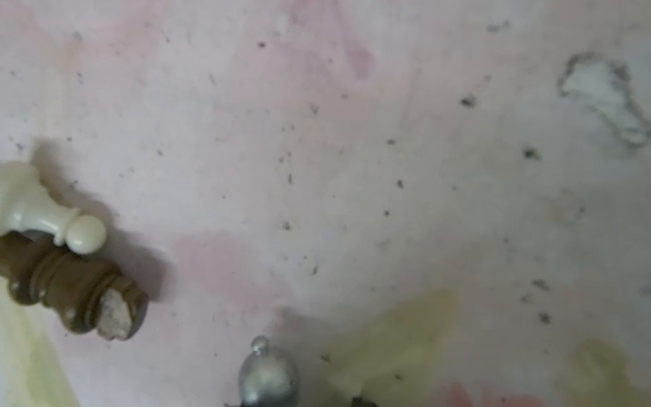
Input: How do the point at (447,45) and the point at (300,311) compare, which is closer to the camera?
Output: Depth-wise, of the point at (447,45) and the point at (300,311), the nearer is the point at (447,45).
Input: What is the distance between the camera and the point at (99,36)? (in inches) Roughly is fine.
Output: The distance between the lens and the point at (99,36) is 3 inches.
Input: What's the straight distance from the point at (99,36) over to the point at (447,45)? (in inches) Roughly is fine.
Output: A string stretched from the point at (99,36) to the point at (447,45) would measure 3 inches.
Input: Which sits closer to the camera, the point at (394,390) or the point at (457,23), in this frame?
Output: Looking at the point at (394,390) and the point at (457,23), what sits nearer the lens is the point at (457,23).
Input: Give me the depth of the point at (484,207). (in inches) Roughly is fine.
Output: From where the picture was taken, the point at (484,207) is about 3 inches away.
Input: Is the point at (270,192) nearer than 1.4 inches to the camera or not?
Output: no
